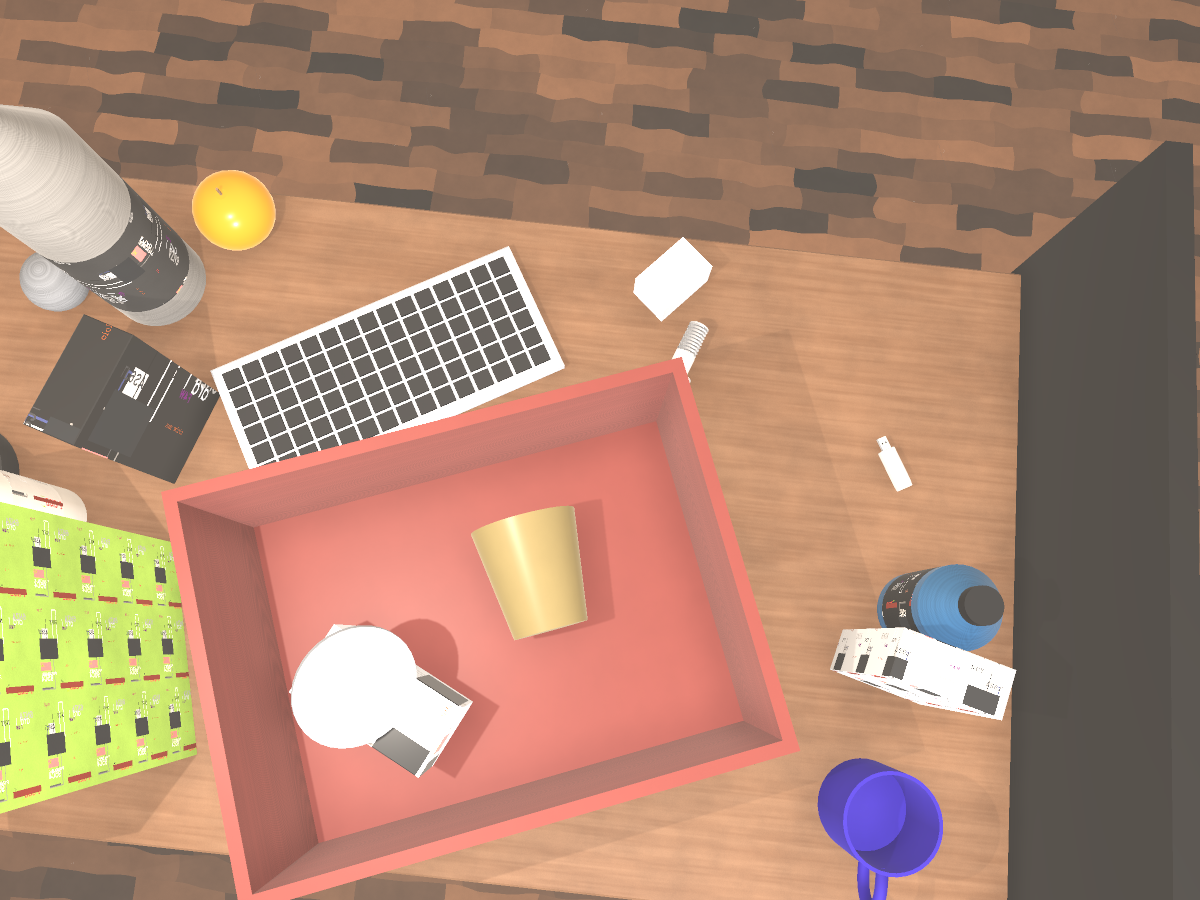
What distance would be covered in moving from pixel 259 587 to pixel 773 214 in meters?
1.230

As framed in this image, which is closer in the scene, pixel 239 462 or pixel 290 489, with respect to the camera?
pixel 290 489

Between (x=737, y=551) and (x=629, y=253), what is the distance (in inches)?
13.98

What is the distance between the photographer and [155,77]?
5.829ft

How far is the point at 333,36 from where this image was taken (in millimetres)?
1800

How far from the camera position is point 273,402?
0.873 metres

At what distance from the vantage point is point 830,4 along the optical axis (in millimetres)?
1833

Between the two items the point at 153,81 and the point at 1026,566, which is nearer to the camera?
the point at 1026,566

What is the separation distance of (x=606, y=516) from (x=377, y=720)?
0.874 ft

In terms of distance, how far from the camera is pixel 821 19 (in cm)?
182.6

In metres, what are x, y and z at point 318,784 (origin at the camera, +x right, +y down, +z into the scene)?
(-0.243, 0.289, 0.822)

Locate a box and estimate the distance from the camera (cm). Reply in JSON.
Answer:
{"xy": [123, 401], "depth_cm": 73.9}

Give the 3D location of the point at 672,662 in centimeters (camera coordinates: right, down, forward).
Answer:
(6.4, 18.9, 84.8)

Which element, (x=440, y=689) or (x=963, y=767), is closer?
(x=440, y=689)

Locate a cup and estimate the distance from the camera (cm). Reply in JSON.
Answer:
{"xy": [535, 569], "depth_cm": 77.7}

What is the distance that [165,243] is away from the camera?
0.823 m

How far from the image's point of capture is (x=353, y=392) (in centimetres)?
87.6

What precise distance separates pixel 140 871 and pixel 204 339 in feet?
3.426

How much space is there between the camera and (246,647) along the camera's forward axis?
0.764m
